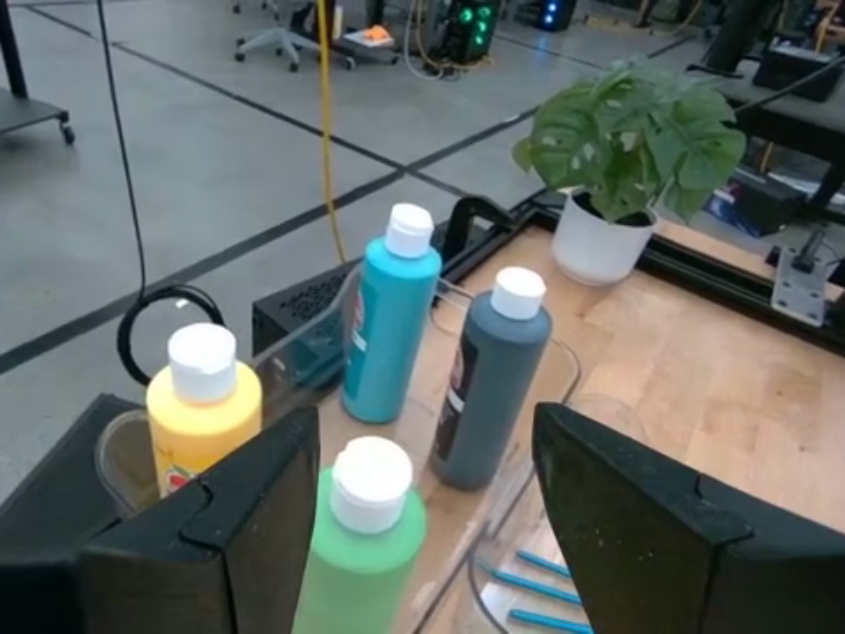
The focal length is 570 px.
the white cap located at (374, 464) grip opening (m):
0.027
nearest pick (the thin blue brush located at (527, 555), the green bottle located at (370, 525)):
green bottle
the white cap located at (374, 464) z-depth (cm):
20.0
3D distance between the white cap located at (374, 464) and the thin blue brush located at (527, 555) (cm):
22.3
